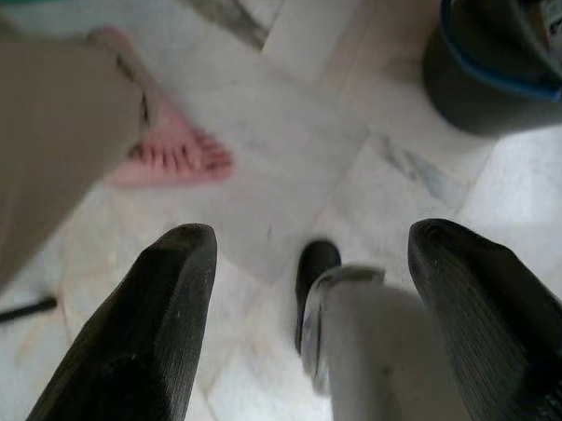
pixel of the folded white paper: not visible
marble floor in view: yes
